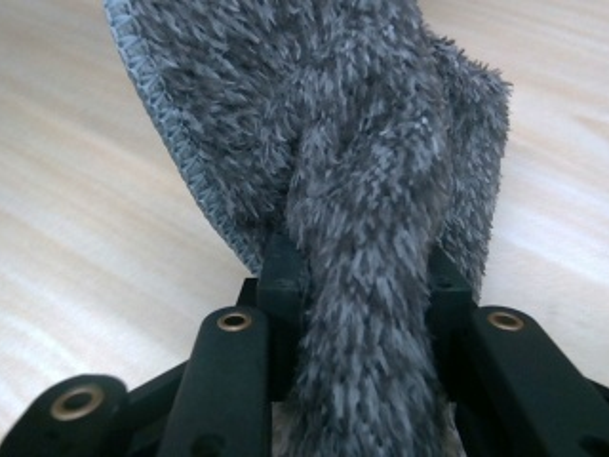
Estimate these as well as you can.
depth of the surface at [364, 332]: 0.070 m.
the surface at [490, 92] distance from viewpoint: 0.121 m.
Distance (the surface at [113, 99], the surface at [364, 332]): 0.175 m.
Distance (the surface at [0, 164], the surface at [282, 25]): 0.159 m.
range offset the surface at [29, 218] behind the surface at [282, 25]: 0.082 m.
farther one between the surface at [0, 164] and the surface at [478, 313]: The surface at [0, 164].
camera depth of the surface at [113, 99]: 0.192 m.
